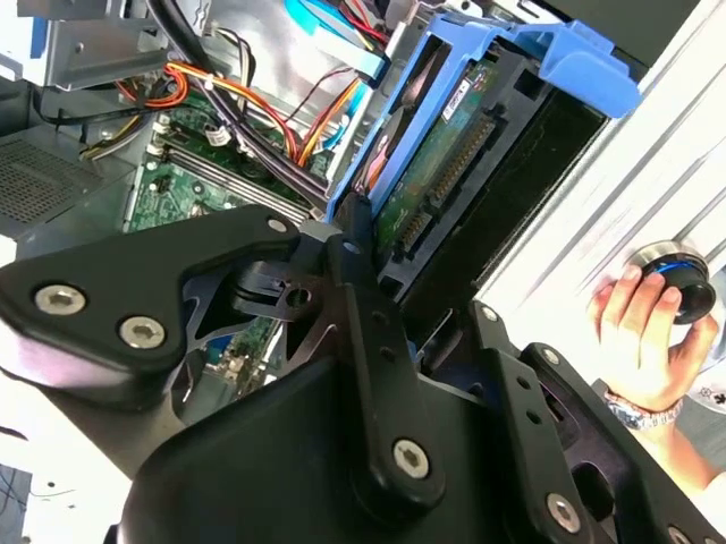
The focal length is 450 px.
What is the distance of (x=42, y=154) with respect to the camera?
35.7cm

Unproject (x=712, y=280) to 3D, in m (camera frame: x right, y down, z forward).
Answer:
(0.339, 0.011, 0.429)

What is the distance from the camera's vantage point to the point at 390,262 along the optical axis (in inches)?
4.73

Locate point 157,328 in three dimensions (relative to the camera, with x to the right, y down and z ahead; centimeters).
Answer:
(-3.2, 0.9, 6.9)

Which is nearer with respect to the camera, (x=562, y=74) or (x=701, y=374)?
(x=562, y=74)

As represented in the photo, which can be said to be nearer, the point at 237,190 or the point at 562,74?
the point at 562,74

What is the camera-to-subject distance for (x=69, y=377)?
0.06 metres

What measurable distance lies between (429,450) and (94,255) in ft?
0.21

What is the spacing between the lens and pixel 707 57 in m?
0.34

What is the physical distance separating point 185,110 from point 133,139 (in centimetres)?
6.2

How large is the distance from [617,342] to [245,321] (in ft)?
1.36

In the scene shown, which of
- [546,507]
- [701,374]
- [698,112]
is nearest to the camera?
[546,507]

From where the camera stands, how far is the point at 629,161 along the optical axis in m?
0.38

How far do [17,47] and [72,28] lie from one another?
0.03 metres

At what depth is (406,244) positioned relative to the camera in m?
0.12

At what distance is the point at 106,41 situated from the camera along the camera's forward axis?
0.26 m

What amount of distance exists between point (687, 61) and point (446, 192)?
0.35m

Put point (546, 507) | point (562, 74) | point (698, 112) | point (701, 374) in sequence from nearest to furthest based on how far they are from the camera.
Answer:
point (546, 507)
point (562, 74)
point (698, 112)
point (701, 374)

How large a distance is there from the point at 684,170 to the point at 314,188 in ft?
1.04

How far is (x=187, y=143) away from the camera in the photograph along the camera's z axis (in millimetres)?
357

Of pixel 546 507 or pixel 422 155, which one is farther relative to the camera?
pixel 422 155

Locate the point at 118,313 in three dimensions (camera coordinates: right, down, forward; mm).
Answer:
(-37, 7, 68)

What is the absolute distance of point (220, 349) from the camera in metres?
0.47
